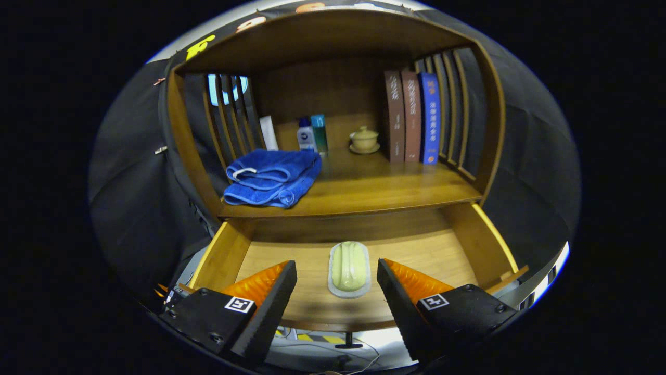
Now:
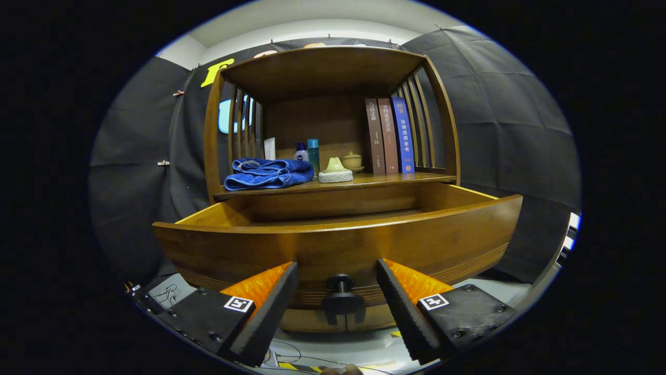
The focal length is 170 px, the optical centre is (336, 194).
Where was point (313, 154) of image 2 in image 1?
[319, 135]
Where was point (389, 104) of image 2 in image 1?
[416, 81]
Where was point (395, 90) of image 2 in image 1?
[421, 57]
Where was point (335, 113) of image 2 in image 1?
[344, 79]
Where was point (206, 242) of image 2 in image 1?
moved
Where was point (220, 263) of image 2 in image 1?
hidden
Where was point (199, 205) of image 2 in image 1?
hidden
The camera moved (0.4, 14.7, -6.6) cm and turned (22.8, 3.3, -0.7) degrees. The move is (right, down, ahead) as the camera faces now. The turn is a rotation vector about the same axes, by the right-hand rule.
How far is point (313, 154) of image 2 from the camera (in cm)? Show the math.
In image 1: (319, 135)
Lens distortion: too large to triangulate
Depth by eye ≈ 54.7 cm
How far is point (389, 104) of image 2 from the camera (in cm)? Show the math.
In image 1: (416, 81)
Lens distortion: too large to triangulate
Depth by eye ≈ 43.3 cm
